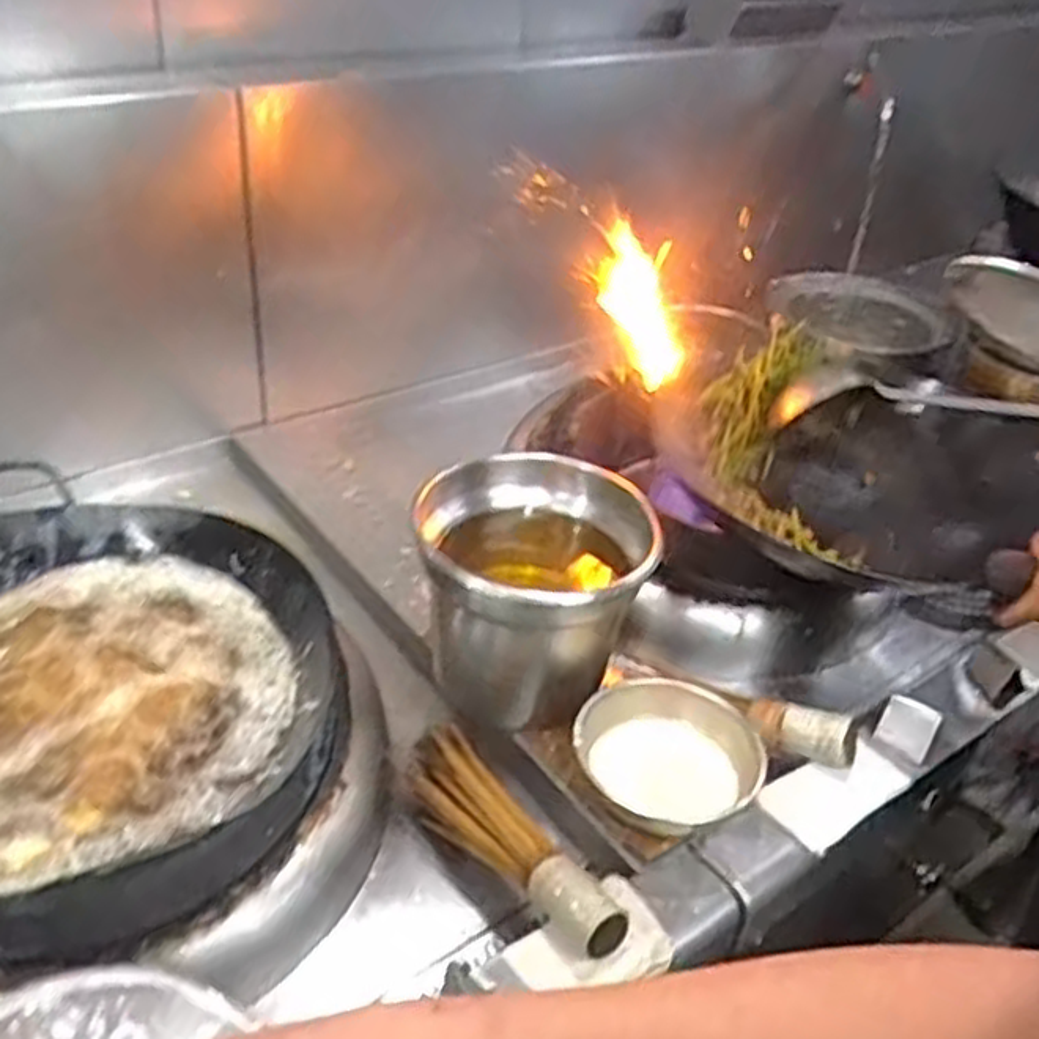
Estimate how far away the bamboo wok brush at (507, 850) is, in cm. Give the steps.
Edges: (414, 746), (605, 956)
Actual size across the view ≈ 24.3 cm
Apparent size = sqrt((605 - 414)^2 + (956 - 746)^2) = 284 px
Focal length ≈ 1020 px
Depth = focal length * actual size / apparent size = 1020 * 24.3 / 284 = 87.3 cm
